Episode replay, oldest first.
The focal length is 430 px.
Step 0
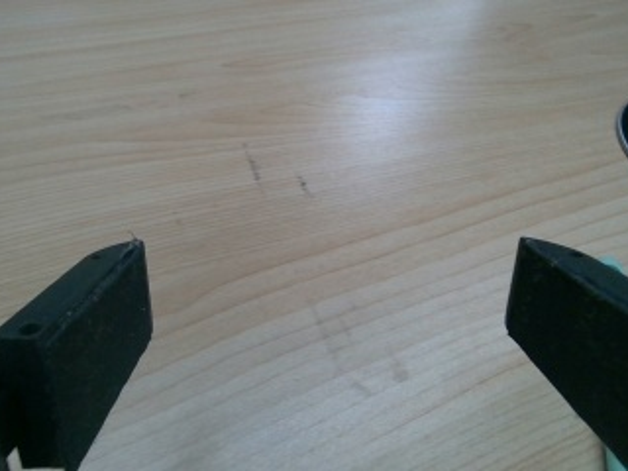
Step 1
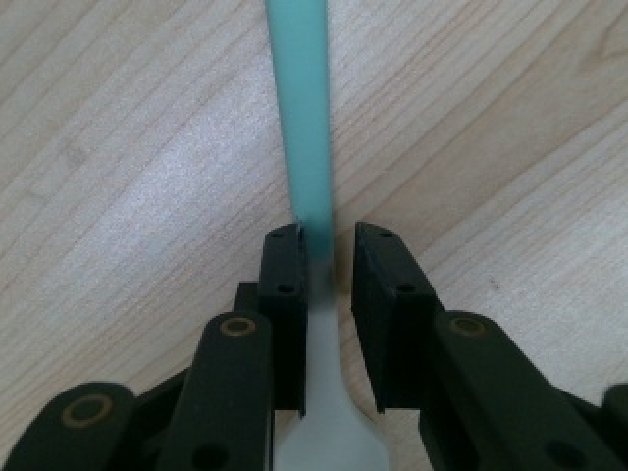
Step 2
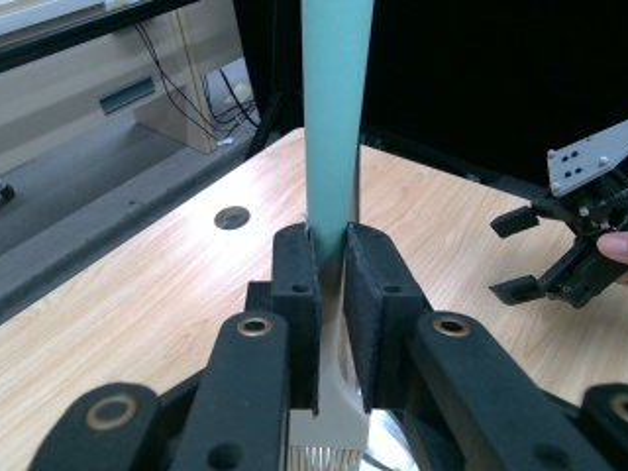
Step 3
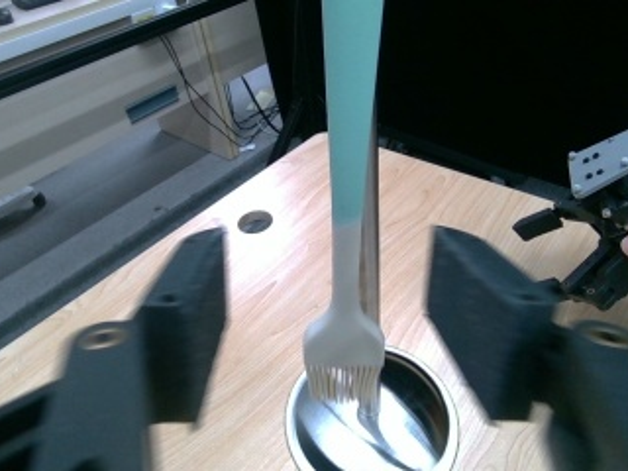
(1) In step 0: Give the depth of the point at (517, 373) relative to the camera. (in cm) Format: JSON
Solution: {"result_cm": 16.4}
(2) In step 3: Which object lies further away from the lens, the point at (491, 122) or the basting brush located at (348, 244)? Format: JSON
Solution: {"result": "point at (491, 122)"}
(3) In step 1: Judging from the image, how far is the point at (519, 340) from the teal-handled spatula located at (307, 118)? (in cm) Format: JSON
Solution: {"result_cm": 8.3}
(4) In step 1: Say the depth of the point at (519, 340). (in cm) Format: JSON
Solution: {"result_cm": 12.0}
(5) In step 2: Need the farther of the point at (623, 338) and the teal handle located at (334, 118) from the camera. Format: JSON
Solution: {"result": "point at (623, 338)"}
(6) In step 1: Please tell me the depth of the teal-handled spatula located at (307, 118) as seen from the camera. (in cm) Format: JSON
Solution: {"result_cm": 10.5}
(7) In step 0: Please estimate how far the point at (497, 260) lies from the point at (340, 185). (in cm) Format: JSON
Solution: {"result_cm": 8.1}
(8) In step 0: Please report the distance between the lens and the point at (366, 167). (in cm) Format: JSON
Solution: {"result_cm": 22.7}
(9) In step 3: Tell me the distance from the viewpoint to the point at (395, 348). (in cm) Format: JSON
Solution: {"result_cm": 42.0}
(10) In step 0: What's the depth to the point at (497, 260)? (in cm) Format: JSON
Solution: {"result_cm": 19.7}
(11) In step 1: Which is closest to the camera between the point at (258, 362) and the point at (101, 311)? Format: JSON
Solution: {"result": "point at (258, 362)"}
